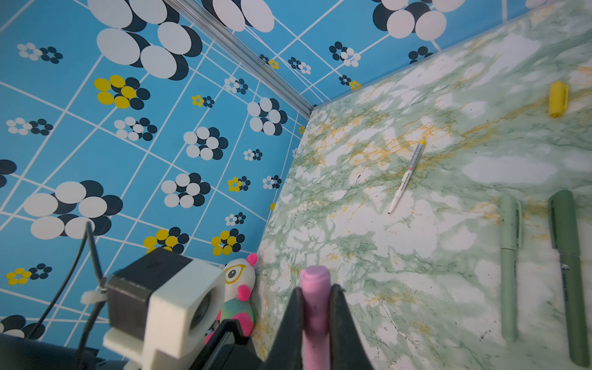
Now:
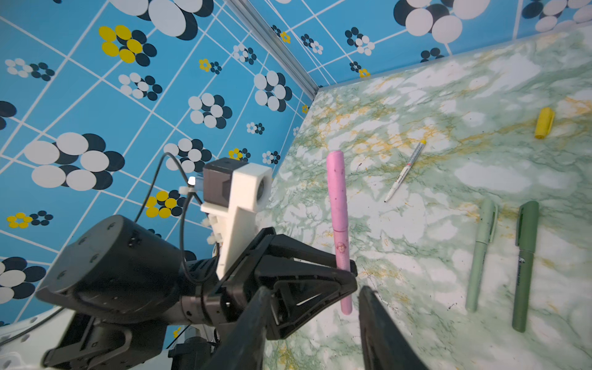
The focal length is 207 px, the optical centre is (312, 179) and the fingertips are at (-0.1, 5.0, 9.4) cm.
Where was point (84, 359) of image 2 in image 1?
out of view
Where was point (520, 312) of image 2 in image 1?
[577, 339]
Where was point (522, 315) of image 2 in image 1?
[581, 344]
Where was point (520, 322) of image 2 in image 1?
[580, 353]
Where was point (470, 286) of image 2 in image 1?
[504, 306]
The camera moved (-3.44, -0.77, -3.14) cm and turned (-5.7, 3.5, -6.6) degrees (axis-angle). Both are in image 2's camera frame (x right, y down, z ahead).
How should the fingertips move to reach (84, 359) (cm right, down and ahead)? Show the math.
Match in image 1: out of view, so can't triangulate
Depth by eye ≈ 18.0 cm
Right of the camera ≈ -19.9 cm
Down from the camera ≈ 14.6 cm
Offset = (right, down, depth) − fingertips = (-19.9, 14.6, 18.0) − (-0.1, 5.0, 9.4) = (-19.8, 9.6, 8.6) cm
Is that point where the fingertips would close? no
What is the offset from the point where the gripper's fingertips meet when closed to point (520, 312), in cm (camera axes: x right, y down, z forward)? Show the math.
Match in image 1: (577, 339)
Lens distortion: small, but non-square pixels can throw off triangulation
Depth by eye ≈ 22.0 cm
Right of the camera ≈ 22.1 cm
Down from the camera ≈ 13.4 cm
Offset = (right, down, depth) − fingertips = (22.1, 13.4, 22.0) − (-0.1, 5.0, 9.4) = (22.2, 8.4, 12.6) cm
Is that point where the fingertips would close? no
